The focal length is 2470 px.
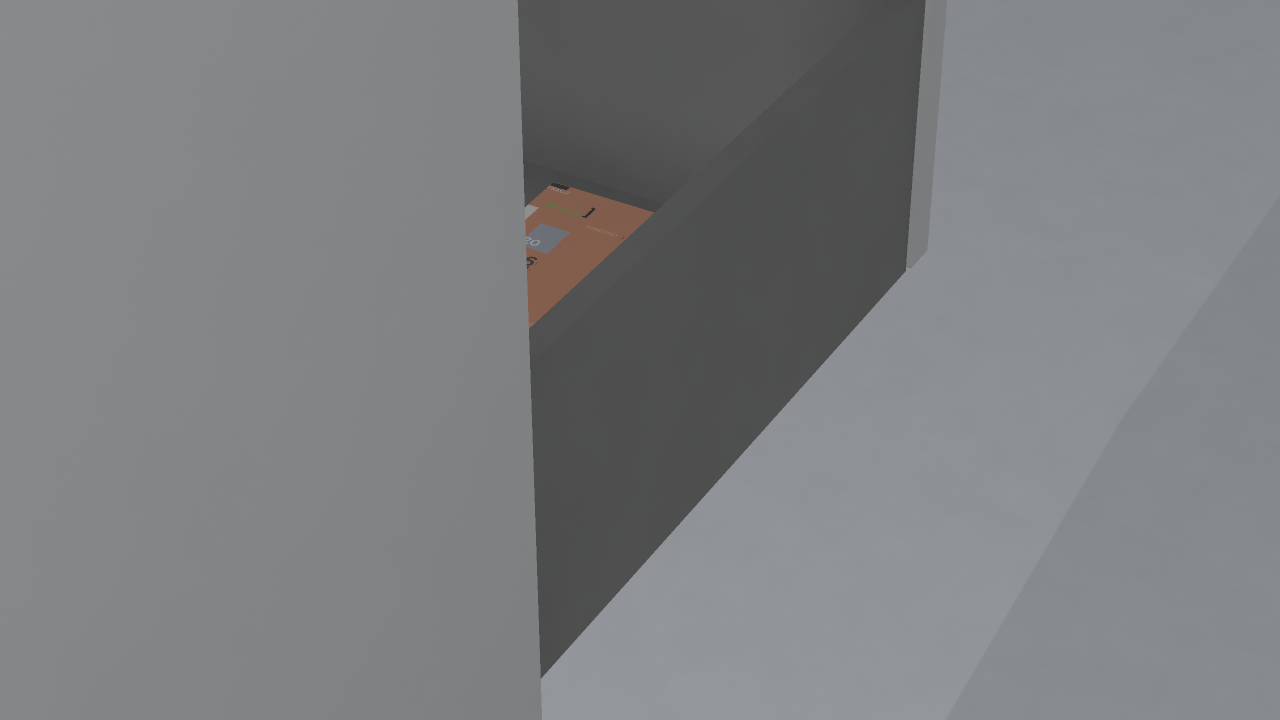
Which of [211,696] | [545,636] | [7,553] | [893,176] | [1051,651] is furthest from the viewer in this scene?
[1051,651]

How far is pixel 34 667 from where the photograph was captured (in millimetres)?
427

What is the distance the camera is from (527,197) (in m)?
0.836

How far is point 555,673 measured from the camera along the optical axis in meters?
2.378

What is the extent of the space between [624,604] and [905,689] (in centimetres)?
29.6

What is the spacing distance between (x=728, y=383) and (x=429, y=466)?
185 mm

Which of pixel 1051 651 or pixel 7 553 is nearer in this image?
pixel 7 553

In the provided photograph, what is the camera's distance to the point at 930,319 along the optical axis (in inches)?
112.66

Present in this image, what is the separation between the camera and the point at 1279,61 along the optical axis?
3359 mm

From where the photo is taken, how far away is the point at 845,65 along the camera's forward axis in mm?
707

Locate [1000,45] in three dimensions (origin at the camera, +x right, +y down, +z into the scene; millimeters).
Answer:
(496, -433, 3397)

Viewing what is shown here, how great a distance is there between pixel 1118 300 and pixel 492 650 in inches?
94.00

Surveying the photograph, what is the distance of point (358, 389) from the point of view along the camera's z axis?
49.5cm

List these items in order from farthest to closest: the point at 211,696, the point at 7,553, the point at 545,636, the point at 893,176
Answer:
the point at 893,176 > the point at 545,636 > the point at 211,696 > the point at 7,553

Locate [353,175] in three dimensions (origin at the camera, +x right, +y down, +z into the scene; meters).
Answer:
(-0.054, -0.035, 0.469)

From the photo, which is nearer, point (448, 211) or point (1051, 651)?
point (448, 211)

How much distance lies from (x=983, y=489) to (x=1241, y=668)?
35.1 centimetres

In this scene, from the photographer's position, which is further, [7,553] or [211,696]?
[211,696]

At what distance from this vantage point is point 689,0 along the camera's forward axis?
78.3 cm

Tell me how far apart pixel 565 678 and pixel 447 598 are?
183.4cm

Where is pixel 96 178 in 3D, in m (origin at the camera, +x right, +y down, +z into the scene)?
(-0.088, -0.030, 0.402)

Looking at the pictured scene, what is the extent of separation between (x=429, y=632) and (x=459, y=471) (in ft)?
0.127

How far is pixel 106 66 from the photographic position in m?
0.396
